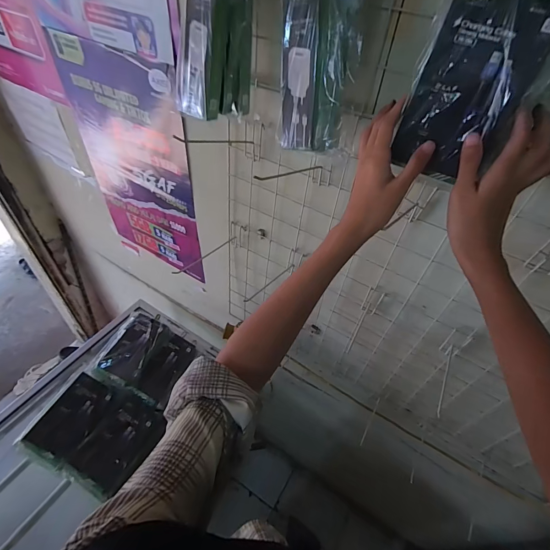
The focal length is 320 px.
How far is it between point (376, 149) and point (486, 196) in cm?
11.0

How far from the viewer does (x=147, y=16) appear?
1.788 ft

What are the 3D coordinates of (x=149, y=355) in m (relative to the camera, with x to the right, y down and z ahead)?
(-0.288, 0.183, 0.741)

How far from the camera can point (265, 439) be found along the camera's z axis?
162.2cm

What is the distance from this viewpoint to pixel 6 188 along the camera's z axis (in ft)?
3.852

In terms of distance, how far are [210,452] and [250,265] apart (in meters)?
0.552

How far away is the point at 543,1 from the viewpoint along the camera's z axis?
0.257 m

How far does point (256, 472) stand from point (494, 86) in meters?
1.729

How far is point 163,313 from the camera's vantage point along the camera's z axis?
1254mm

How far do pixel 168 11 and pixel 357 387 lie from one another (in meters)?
0.904

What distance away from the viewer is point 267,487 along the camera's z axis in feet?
5.085

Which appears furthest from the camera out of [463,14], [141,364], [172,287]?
[172,287]

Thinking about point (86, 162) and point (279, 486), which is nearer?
point (86, 162)

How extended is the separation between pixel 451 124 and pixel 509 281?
163 mm

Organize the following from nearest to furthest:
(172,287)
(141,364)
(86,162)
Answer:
(141,364) → (86,162) → (172,287)

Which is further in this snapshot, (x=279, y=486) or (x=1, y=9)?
(x=279, y=486)

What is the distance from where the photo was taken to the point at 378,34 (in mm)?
393

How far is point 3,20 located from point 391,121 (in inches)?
40.13

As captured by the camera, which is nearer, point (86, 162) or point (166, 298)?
point (86, 162)

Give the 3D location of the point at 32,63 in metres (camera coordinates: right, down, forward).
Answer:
(-0.622, -0.543, 0.820)

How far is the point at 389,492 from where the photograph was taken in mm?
1622

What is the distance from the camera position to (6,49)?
2.826ft

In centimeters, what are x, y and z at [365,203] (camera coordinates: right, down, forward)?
(9.4, -7.4, 33.7)
